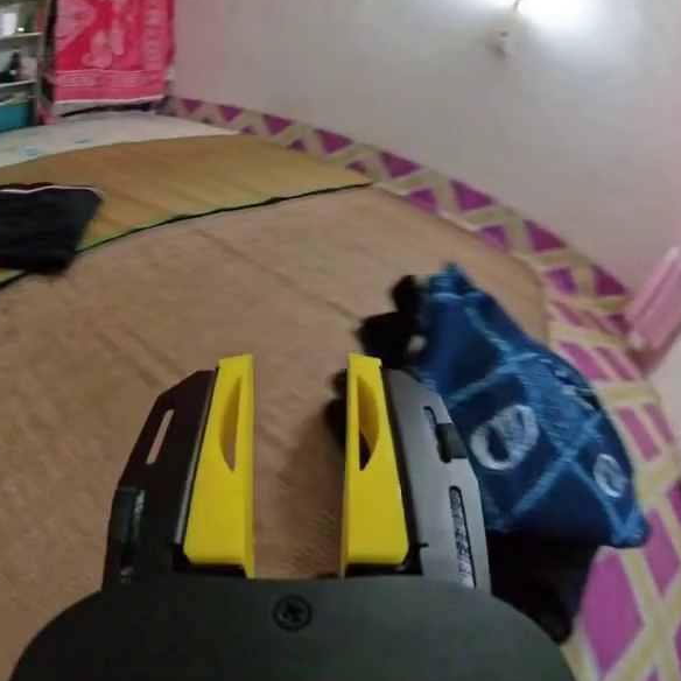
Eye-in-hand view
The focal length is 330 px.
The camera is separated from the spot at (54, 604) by 5.2 in.
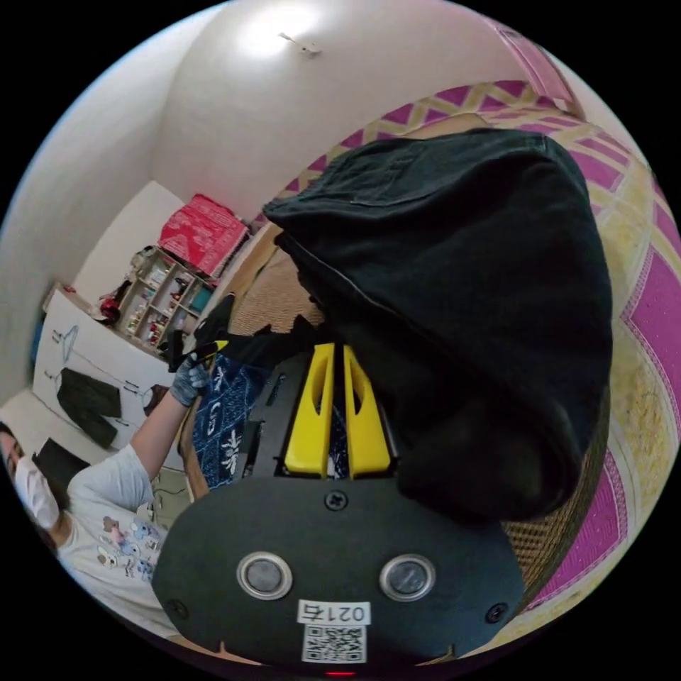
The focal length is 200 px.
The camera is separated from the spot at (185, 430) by 21.4 in.
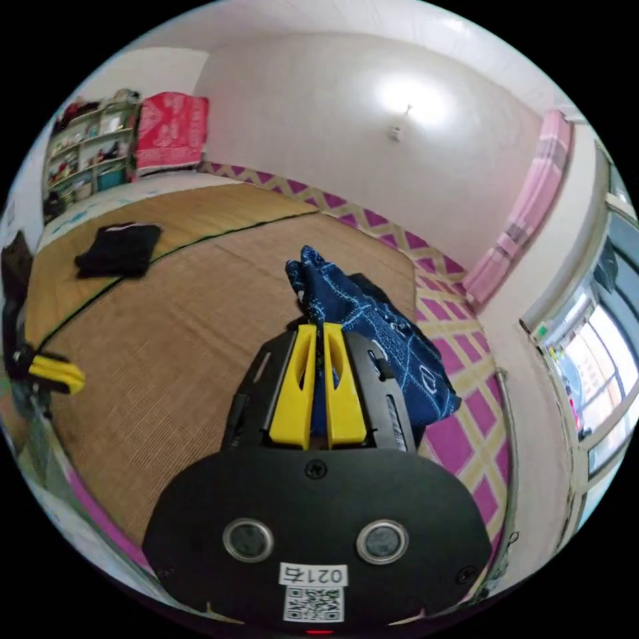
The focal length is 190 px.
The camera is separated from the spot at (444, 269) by 53.9 in.
